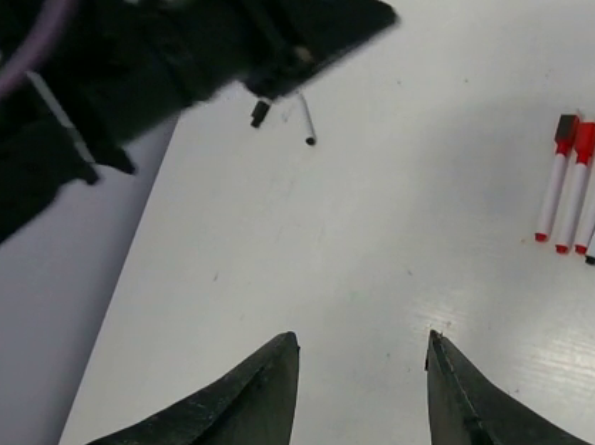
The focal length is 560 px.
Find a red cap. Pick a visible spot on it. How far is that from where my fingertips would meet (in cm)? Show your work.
Where the fingertips would meet: pixel (360, 347), depth ≈ 14.9 cm
Red cap: pixel (588, 131), depth ≈ 43.7 cm
Ahead = object depth - fingertip depth = 43.7 - 14.9 = 28.8 cm
Right of the fingertips ≈ 16.9 cm
Down from the fingertips ≈ -13.4 cm
Straight-line distance = √(ahead² + right² + down²) = √(28.8² + 16.9² + (-13.4)²) = 36.0 cm
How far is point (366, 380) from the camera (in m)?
0.505
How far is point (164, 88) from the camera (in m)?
0.313
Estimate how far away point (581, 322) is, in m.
0.410
